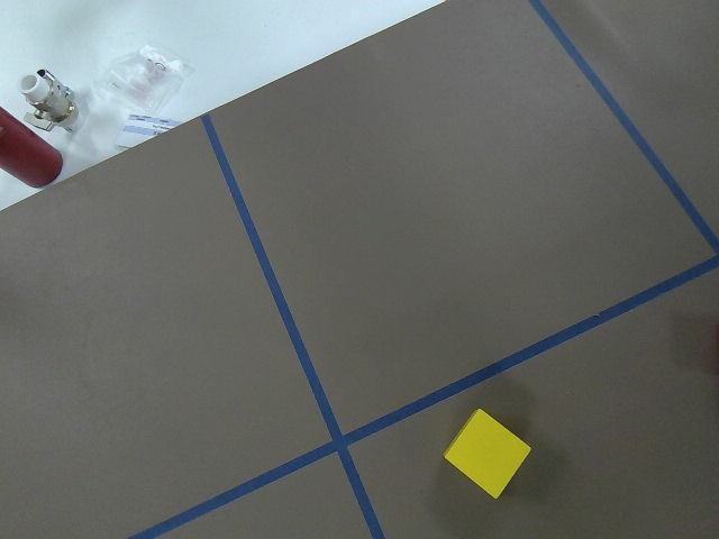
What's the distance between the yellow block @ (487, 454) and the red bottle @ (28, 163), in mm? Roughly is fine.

681

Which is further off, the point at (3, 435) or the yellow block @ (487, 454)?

point at (3, 435)

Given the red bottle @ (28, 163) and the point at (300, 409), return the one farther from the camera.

red bottle @ (28, 163)

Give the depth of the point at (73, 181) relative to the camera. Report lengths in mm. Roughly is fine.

605

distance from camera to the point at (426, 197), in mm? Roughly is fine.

546

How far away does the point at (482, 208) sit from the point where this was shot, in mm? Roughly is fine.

534

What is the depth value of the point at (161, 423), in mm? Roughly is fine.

512

